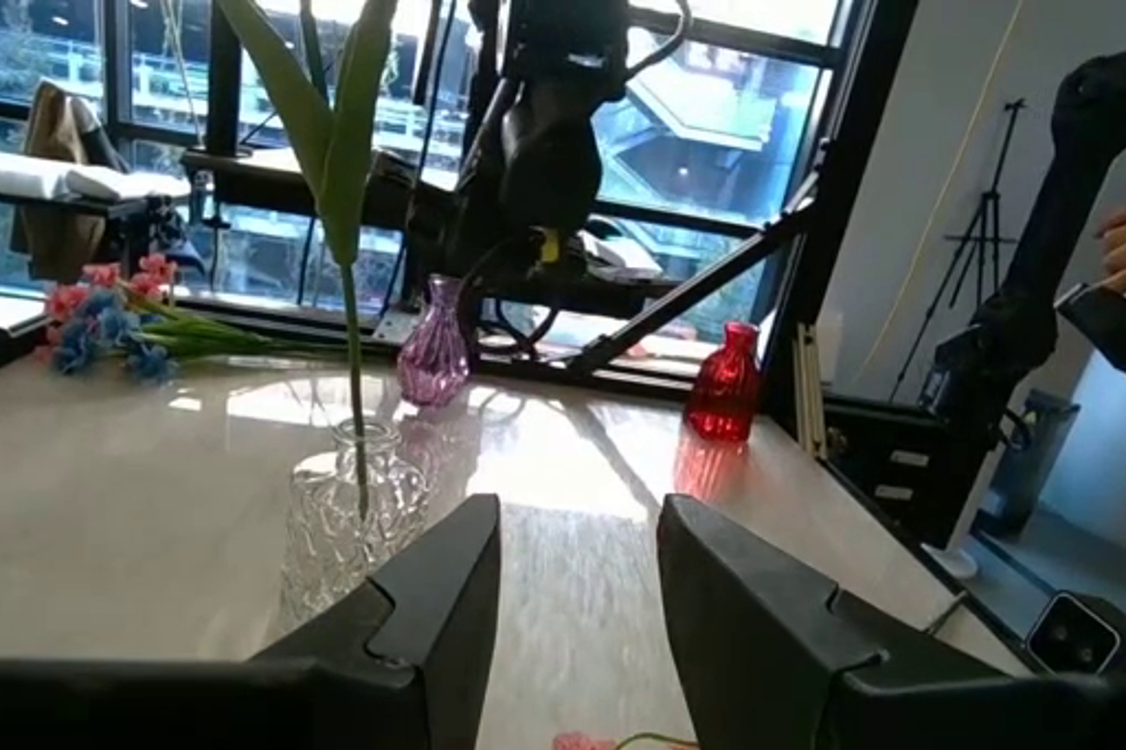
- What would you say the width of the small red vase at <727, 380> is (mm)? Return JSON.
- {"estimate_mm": 58}
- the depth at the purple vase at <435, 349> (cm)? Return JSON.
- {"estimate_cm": 60.0}
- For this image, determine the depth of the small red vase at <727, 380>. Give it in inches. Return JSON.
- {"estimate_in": 27.7}
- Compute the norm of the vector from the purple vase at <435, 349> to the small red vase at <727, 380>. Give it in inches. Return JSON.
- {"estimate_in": 11.7}
